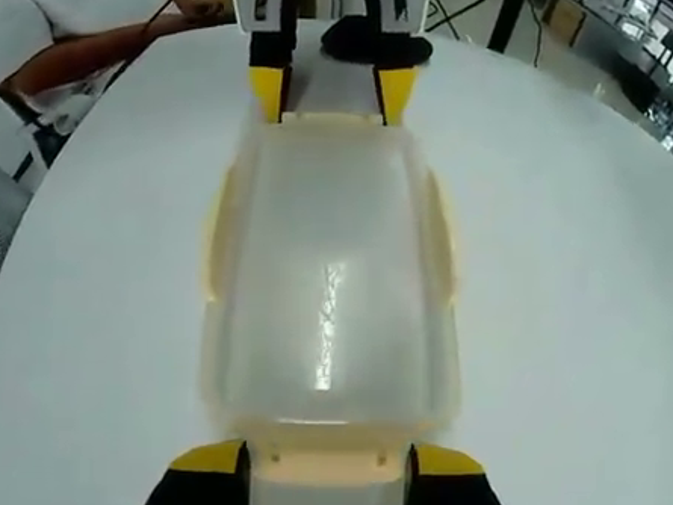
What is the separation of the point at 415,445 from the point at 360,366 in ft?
0.127

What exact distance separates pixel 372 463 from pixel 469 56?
0.381 m

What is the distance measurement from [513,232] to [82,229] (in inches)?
10.68

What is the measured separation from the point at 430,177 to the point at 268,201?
9.4 cm

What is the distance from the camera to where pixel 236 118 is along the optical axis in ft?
0.677

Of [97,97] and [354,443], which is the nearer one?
[354,443]

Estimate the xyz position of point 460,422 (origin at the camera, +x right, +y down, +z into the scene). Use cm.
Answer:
(5.7, 7.4, 12.0)

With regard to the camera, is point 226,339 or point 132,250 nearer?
point 226,339

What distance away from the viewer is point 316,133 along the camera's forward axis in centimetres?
19.3

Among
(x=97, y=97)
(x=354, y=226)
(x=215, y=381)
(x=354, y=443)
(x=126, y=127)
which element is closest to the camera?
(x=354, y=443)

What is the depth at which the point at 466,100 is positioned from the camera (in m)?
0.236

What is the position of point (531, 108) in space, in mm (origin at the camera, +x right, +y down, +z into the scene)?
(191, -147, 248)

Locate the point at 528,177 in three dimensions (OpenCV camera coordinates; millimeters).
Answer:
(138, -58, 197)

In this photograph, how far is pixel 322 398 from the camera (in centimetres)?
11.3

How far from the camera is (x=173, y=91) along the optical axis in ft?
0.754

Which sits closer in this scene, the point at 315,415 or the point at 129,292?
the point at 315,415

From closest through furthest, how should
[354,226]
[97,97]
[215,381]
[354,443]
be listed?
[354,443] < [215,381] < [354,226] < [97,97]

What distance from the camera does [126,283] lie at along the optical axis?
0.144m

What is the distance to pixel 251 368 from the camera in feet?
0.410

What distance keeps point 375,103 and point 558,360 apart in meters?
0.209

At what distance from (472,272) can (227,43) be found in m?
0.326

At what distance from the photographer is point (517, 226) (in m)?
0.174

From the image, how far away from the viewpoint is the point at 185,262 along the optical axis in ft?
0.496
